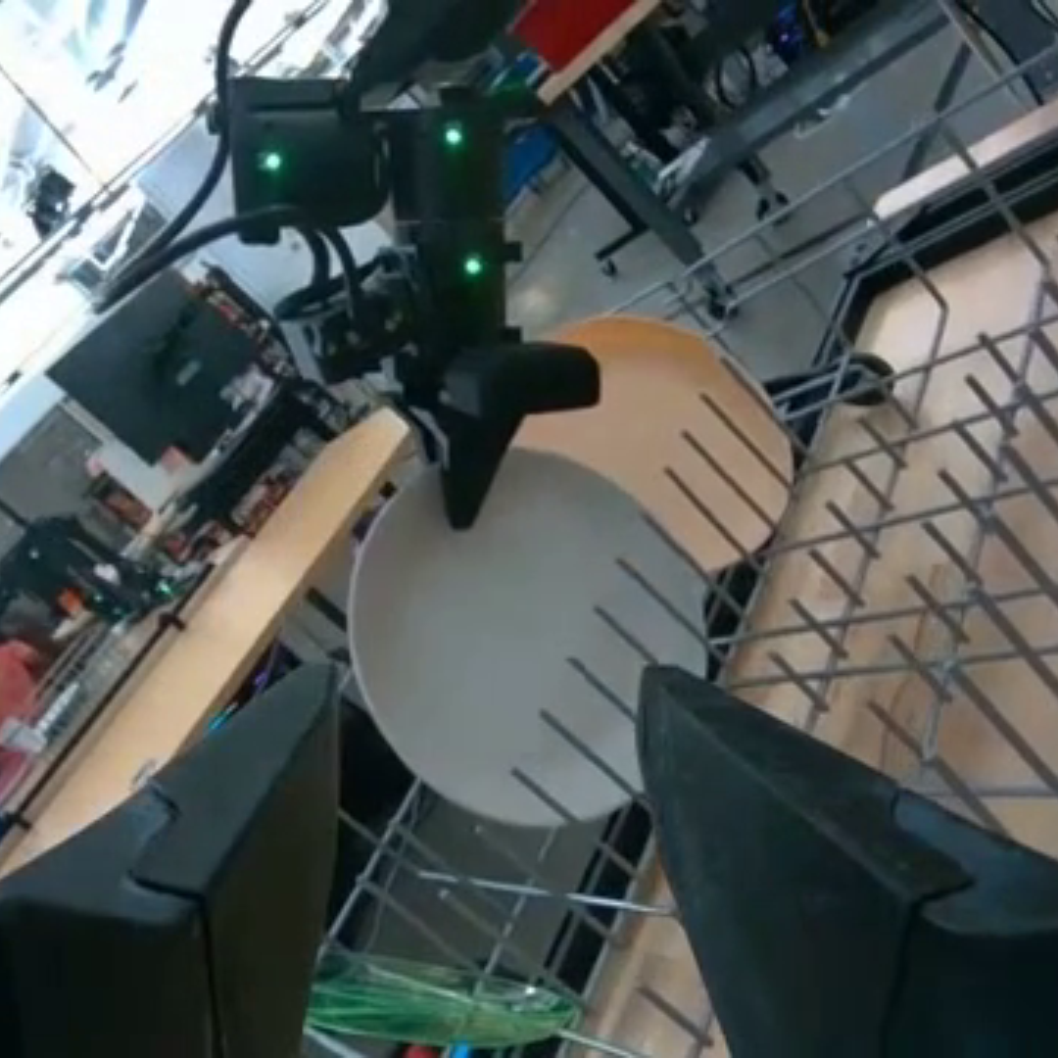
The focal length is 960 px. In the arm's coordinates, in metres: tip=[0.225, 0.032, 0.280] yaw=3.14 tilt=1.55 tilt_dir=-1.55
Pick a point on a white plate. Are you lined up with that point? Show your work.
White plate: at (477, 601)
Spot straight below the gripper: below the picture
Gap right in the picture ~ -0.085 m
Gap up in the picture ~ 0.356 m
Picture right, in the arm's axes = (cos(yaw), sin(yaw)) = (cos(3.14), sin(3.14)) = (-1.000, 0.002)
Picture up, in the arm's axes = (-sin(yaw), cos(yaw)) = (-0.002, -1.000)
Move = gap right * picture right + gap up * picture up = -0.085 * (-1.000, 0.002) + 0.356 * (-0.002, -1.000) = (0.084, -0.356) m
Goal = tip + move = (0.225, 0.032) + (0.084, -0.356) = (0.309, -0.324) m
Length of the move = sqrt(0.084**2 + (-0.356)**2) = 0.366 m
Lined up (within 0.02 m)? 0.366 >= 0.02, so no
